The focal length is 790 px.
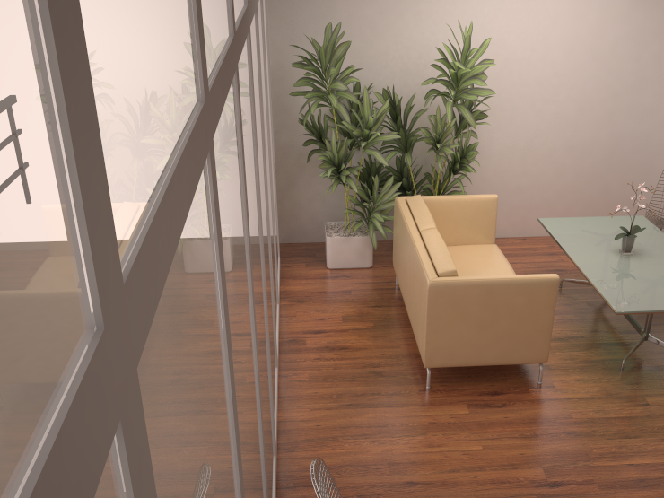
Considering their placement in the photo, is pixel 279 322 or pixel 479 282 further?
pixel 279 322

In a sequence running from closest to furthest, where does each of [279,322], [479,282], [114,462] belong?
[114,462] → [479,282] → [279,322]

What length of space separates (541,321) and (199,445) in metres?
4.14

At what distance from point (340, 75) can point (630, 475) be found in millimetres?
3996

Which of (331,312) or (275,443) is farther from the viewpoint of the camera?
(331,312)

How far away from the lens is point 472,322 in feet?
16.9

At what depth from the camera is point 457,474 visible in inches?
174

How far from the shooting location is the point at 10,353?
1.67ft

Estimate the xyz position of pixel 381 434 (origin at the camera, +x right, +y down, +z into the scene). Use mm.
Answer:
(307, 1149, 4816)

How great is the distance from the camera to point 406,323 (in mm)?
6253

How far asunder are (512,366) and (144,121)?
16.1 ft

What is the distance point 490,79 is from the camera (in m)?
7.46

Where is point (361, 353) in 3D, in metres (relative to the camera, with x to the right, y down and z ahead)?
(0.21, 0.77, 5.80)

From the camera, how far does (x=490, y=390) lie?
17.3ft

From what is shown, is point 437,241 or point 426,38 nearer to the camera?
point 437,241

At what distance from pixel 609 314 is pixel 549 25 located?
2.70 meters

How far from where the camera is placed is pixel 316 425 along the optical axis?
16.2 ft

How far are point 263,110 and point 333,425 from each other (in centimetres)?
196

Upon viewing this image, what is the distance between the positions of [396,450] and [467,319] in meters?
1.02

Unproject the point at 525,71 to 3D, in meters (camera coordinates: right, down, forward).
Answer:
(1.77, -1.60, 7.45)

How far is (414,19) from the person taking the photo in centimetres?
725

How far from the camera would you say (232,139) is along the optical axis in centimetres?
246

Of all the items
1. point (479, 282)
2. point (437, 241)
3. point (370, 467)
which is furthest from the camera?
point (437, 241)
